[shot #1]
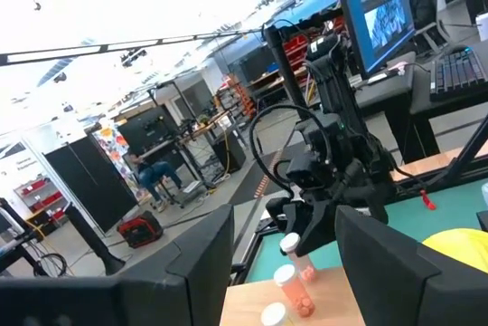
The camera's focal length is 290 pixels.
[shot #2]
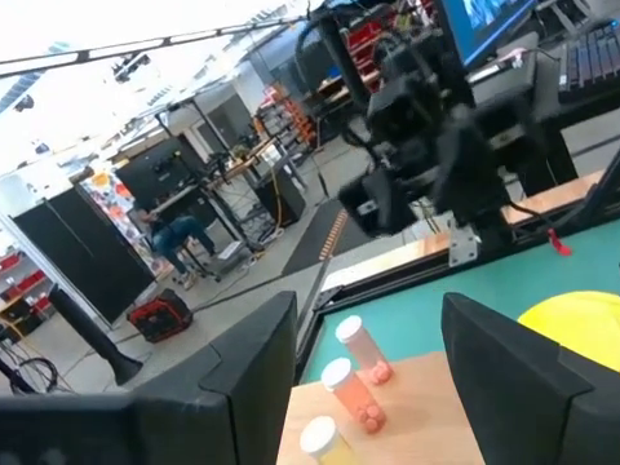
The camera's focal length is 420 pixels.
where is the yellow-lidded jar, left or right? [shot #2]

right

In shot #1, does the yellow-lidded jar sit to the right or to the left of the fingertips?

right

